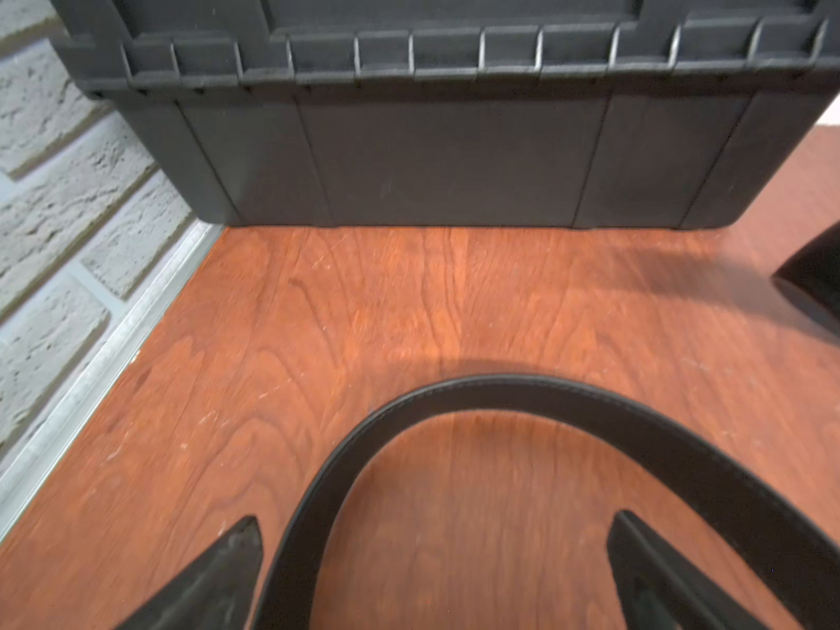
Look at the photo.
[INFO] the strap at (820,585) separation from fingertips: 131 millimetres
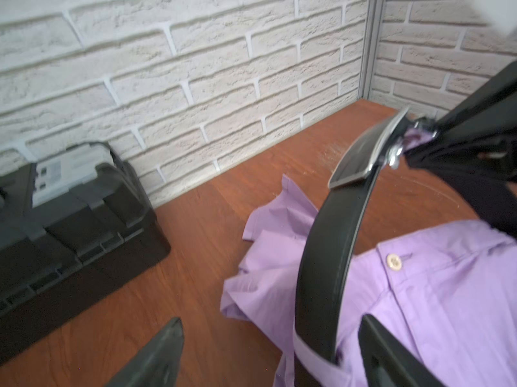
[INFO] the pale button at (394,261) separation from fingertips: 141 millimetres
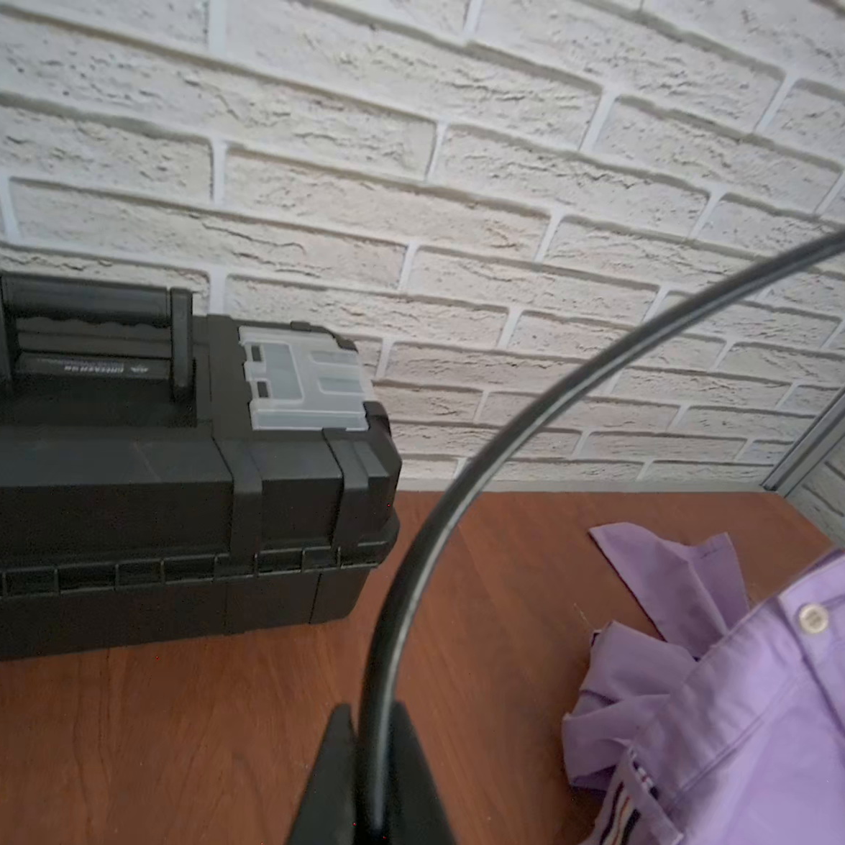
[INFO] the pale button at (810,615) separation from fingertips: 251 millimetres
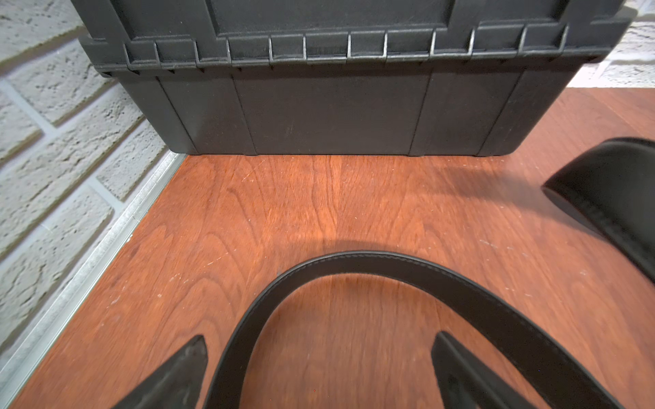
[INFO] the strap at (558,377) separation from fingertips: 130 millimetres
